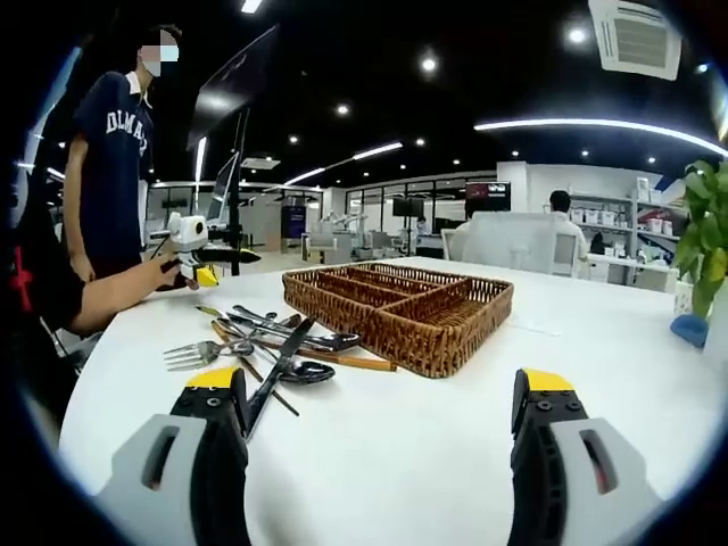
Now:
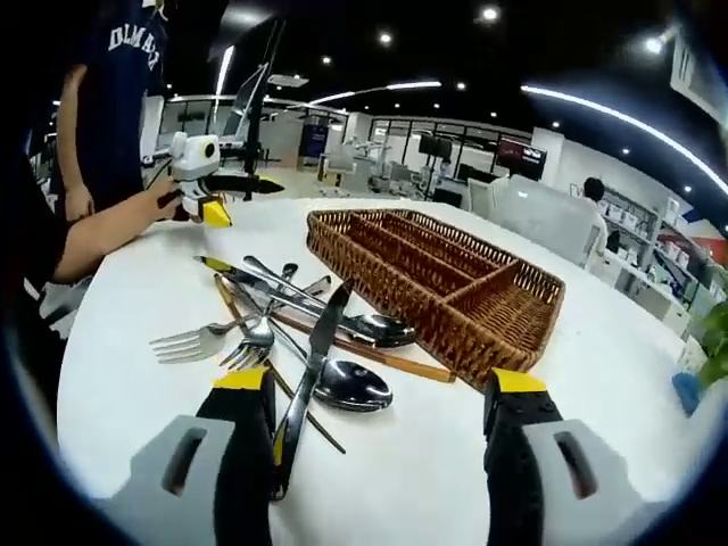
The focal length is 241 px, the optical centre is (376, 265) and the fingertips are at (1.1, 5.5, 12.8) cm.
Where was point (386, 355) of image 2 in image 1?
[337, 356]
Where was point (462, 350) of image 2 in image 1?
[398, 344]
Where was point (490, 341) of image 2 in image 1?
[413, 328]
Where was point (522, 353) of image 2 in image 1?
[441, 329]
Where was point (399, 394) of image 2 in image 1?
[347, 379]
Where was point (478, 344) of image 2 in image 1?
[406, 334]
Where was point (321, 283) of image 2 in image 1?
[292, 319]
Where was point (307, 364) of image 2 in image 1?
[276, 362]
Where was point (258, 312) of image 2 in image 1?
[244, 337]
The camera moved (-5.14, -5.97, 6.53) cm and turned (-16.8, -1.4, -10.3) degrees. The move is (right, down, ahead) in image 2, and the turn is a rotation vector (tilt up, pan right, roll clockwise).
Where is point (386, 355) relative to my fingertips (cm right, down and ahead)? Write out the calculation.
In image 1: (337, 356)
Lens distortion: small
Without the rotation = (337, 356) rotated by (16.8, 1.4, 10.3) degrees = (337, 274)
Parallax in y = 274 − 355 = -81 px
Pixels from centre = 274 − 265 = 9 px
Depth = (focal length × move down − pixels from centre × move ahead) / parallax = (241 × (-5.97) − 9 × 6.53) / (-81) = (-1438.77 − 58.77) / (-81) = -1497.54 / (-81) = 18.5 cm
Right of the camera ≈ 0.8 cm
Down from the camera ≈ 7.2 cm
Offset = (right, down, depth) − fingertips = (0.8, 7.2, 18.5) − (1.1, 5.5, 12.8) = (-0.3, 1.7, 5.7) cm
Would the fingertips close on that exact spot? no
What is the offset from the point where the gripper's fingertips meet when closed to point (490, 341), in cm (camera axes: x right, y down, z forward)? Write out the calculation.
In image 1: (413, 328)
Lens distortion: too large to triangulate
Depth ≈ 15.9 cm
Right of the camera ≈ 8.5 cm
Down from the camera ≈ 5.7 cm
Offset = (right, down, depth) − fingertips = (8.5, 5.7, 15.9) − (1.1, 5.5, 12.8) = (7.4, 0.2, 3.1) cm
Would the fingertips close on that exact spot? no
